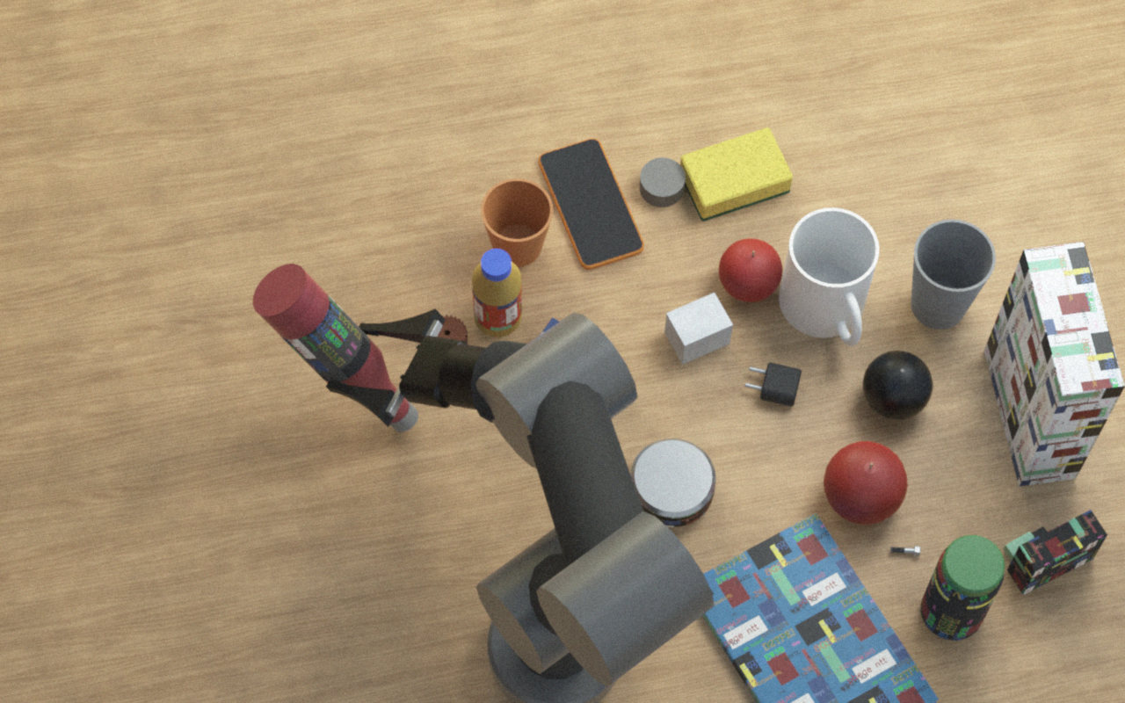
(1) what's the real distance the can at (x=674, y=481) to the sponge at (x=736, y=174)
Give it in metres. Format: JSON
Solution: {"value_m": 0.36}
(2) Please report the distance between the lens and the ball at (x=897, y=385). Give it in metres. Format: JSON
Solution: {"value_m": 2.37}
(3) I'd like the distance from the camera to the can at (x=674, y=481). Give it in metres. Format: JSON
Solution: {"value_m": 2.36}
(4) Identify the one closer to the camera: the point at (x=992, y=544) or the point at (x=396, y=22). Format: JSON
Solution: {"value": "point at (x=992, y=544)"}
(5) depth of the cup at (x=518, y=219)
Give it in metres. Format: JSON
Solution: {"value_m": 2.51}
